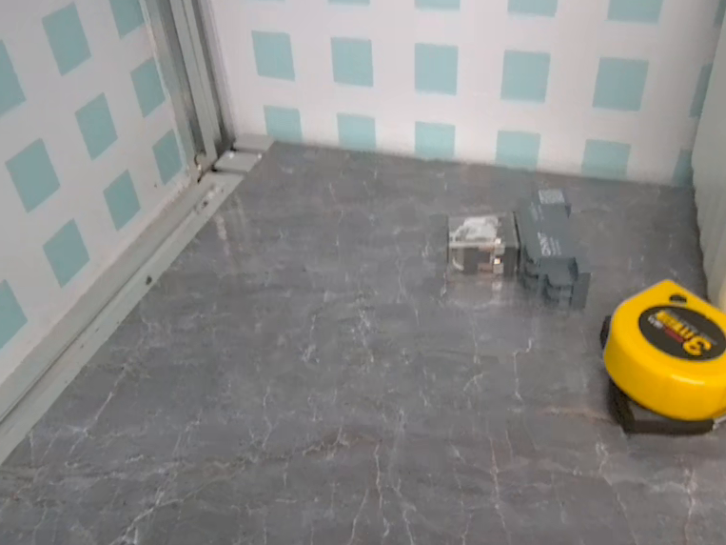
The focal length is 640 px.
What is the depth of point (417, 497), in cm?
24.1
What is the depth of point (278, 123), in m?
0.490
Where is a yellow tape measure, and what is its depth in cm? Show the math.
Location: (686, 359)
Edges: (623, 428), (721, 310)
Size in pixels = √((721 − 623)² + (428 − 310)²) = 153 px
True size ≈ 6.3 cm
Depth = focal length × true size ÷ size in pixels = 640 × 6.3 ÷ 153 = 26.4 cm
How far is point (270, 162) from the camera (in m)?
0.421
